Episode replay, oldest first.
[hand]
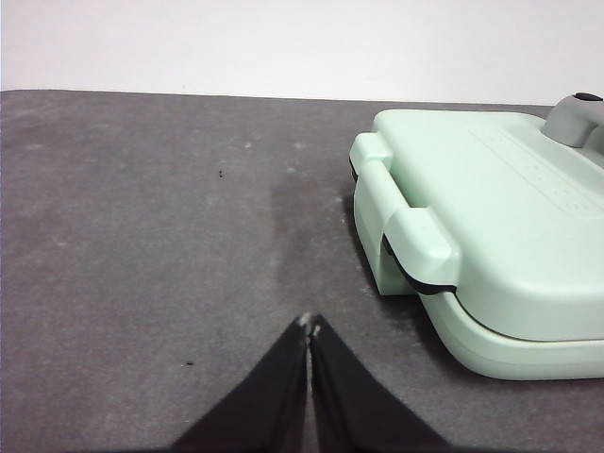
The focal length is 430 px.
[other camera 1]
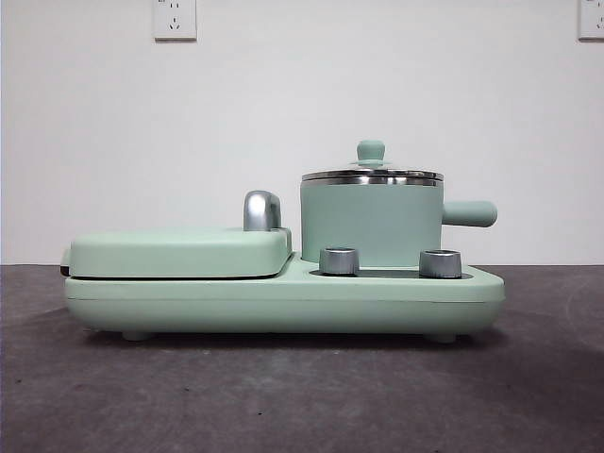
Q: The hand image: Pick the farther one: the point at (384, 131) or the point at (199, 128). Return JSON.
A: {"result": "point at (199, 128)"}
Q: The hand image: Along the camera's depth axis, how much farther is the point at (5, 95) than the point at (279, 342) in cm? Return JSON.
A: {"result_cm": 52.4}
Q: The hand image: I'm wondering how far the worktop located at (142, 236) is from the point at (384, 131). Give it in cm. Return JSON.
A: {"result_cm": 21.7}
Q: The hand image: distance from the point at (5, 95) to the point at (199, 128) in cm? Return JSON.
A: {"result_cm": 31.7}
